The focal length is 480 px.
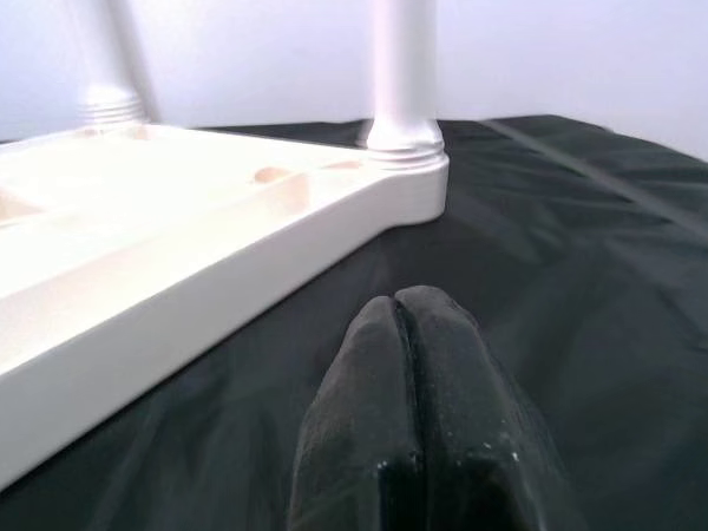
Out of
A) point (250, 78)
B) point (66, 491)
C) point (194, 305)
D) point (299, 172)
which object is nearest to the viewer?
point (66, 491)

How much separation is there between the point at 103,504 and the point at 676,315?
0.215 meters

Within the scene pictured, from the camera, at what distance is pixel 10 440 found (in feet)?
0.464

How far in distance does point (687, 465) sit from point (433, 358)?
0.363 ft

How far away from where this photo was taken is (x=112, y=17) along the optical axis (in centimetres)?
46.7

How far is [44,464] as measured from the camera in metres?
0.151

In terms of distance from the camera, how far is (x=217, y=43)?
487 millimetres

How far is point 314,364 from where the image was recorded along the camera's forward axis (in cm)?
18.2

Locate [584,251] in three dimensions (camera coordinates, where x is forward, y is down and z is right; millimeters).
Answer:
(247, -7, 120)

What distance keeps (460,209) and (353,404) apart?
0.259 metres

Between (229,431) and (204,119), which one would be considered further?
(204,119)

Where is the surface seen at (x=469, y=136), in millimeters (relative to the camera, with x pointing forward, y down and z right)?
(481, -131, 116)

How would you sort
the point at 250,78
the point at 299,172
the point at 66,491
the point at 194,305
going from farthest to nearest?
the point at 250,78 > the point at 299,172 > the point at 194,305 > the point at 66,491

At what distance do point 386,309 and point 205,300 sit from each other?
0.402ft

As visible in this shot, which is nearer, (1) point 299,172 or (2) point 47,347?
(2) point 47,347

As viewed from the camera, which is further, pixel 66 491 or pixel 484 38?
pixel 484 38

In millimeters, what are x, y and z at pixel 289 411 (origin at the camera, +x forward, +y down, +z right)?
(162, 50, -22)

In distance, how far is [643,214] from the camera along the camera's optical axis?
0.954 ft

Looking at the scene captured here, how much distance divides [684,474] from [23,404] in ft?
0.623

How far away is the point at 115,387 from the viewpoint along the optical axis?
0.538 feet

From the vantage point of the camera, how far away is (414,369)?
0.224 ft

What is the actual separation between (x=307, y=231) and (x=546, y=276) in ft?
0.381

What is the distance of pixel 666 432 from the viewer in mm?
141
